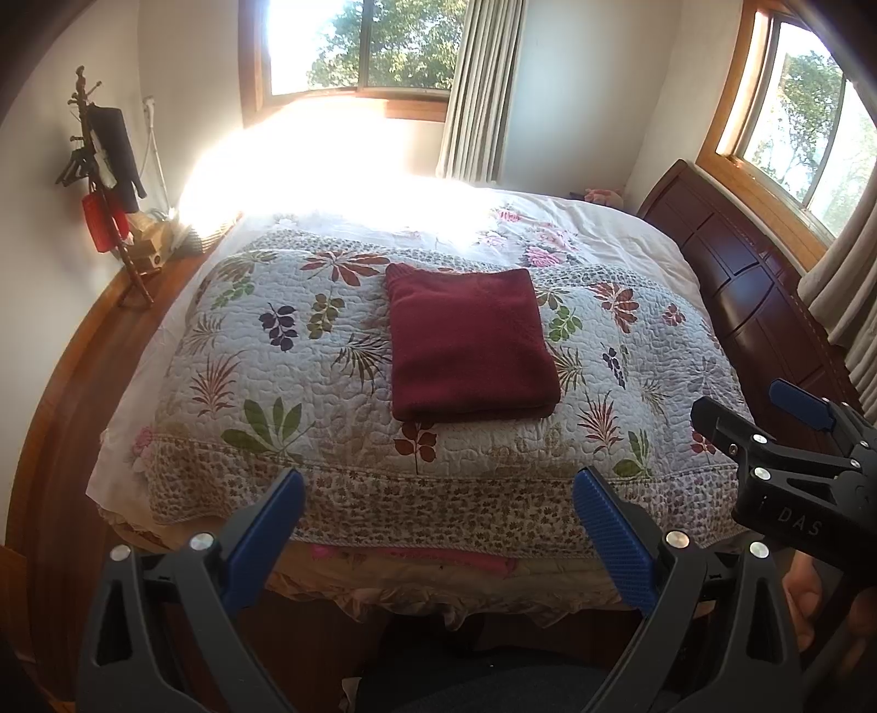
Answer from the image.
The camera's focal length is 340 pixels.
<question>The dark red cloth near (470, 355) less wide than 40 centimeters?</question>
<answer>yes</answer>
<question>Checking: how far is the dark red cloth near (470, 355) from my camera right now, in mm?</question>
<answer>about 468 millimeters</answer>
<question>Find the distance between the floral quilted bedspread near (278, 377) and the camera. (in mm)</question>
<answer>about 468 millimeters</answer>
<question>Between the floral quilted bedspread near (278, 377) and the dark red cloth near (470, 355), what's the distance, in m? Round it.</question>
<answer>about 0.29 meters</answer>
